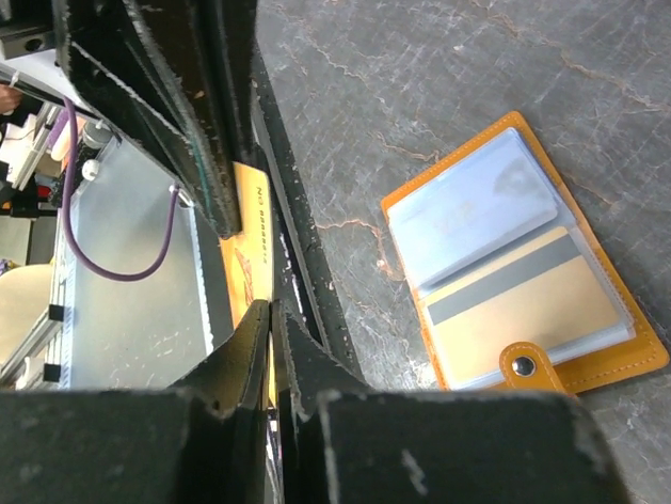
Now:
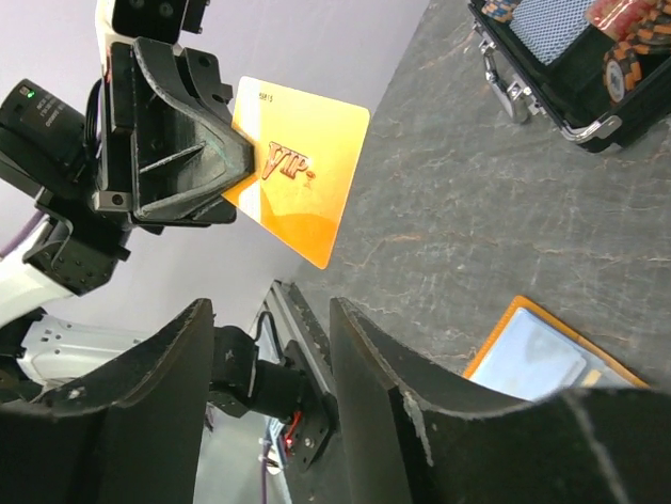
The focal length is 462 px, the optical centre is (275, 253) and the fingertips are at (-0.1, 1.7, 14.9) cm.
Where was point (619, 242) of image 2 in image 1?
[670, 87]
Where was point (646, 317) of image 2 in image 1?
[646, 187]
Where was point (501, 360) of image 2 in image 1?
[466, 179]
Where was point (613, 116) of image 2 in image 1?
out of view
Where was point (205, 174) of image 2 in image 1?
out of view
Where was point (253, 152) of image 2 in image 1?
out of view
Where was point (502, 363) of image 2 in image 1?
[466, 182]
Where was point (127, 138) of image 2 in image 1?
out of view
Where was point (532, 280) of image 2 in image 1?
[539, 97]
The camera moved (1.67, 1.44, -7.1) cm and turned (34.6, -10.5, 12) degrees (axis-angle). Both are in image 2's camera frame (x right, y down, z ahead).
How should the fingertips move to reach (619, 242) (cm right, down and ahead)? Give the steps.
Same point in image 1: (670, 87)
Lens distortion: small
Corrected for the turn = (670, 87) rotated by (-34.6, 10.5, -12) degrees = (777, 274)
Shift in x = 777 − 619 = 158 px
Pixels from centre = 777 − 275 = 502 px
Depth = (focal length × move right − pixels from centre × move ahead) ÷ shift = (462 × 1.67 − 502 × (-7.1)) ÷ 158 = (771.54 − (-3564.2)) ÷ 158 = 4335.74 ÷ 158 = 27.4 cm
Right of the camera ≈ 20.7 cm
Down from the camera ≈ -0.7 cm
From the fingertips = (right, down, depth) − fingertips = (20.7, -0.7, 27.4) − (-0.1, 1.7, 14.9) = (20.8, -2.4, 12.5) cm
Between the fingers? no
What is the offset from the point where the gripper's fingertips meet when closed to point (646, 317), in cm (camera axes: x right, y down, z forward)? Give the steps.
Same point in image 1: (646, 187)
Lens distortion: small
Corrected for the turn = (646, 187) rotated by (-34.6, 10.5, -12) degrees = (841, 384)
Shift in x = 841 − 646 = 195 px
Pixels from centre = 841 − 275 = 566 px
Depth = (focal length × move right − pixels from centre × move ahead) ÷ shift = (462 × 1.67 − 566 × (-7.1)) ÷ 195 = (771.54 − (-4018.6)) ÷ 195 = 4790.14 ÷ 195 = 24.6 cm
Right of the camera ≈ 20.1 cm
Down from the camera ≈ 3.4 cm
From the fingertips = (right, down, depth) − fingertips = (20.1, 3.4, 24.6) − (-0.1, 1.7, 14.9) = (20.2, 1.7, 9.7) cm
Between the fingers? no
